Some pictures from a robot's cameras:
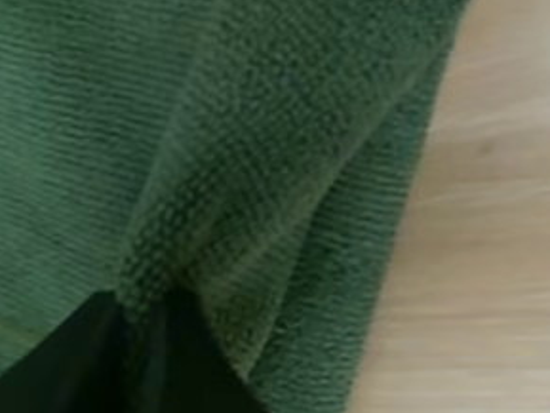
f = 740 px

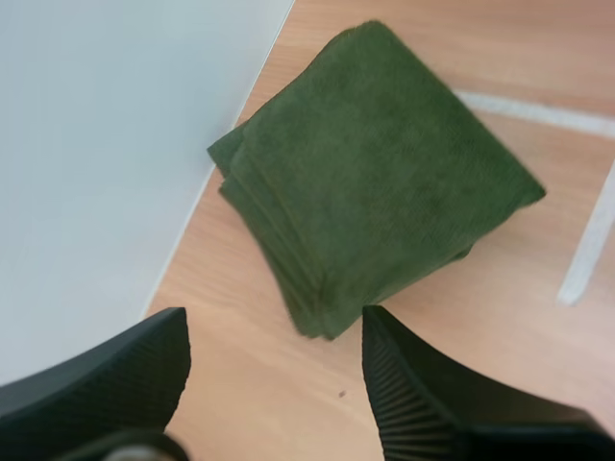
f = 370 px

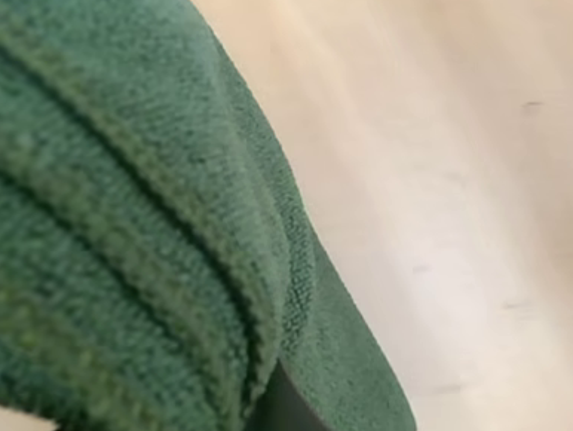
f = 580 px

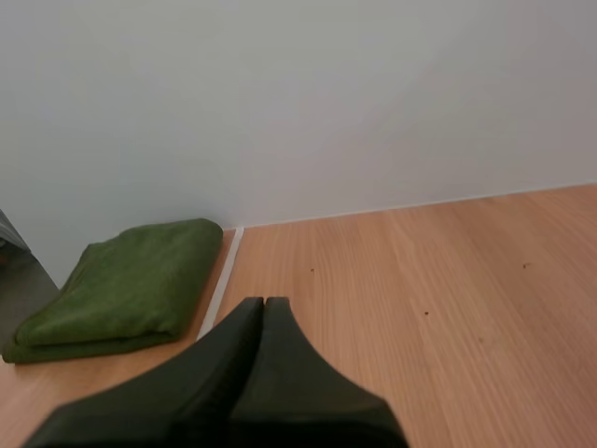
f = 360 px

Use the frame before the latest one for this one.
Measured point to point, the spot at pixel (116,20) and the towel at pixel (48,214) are 33 millimetres apart.
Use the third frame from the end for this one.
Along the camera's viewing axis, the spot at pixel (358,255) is 264 millimetres out.
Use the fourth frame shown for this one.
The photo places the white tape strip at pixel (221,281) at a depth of 412 millimetres.
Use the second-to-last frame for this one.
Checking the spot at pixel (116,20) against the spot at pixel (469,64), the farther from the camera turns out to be the spot at pixel (469,64).
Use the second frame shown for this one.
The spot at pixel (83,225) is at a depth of 265 millimetres.
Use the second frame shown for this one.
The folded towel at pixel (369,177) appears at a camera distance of 271 millimetres.
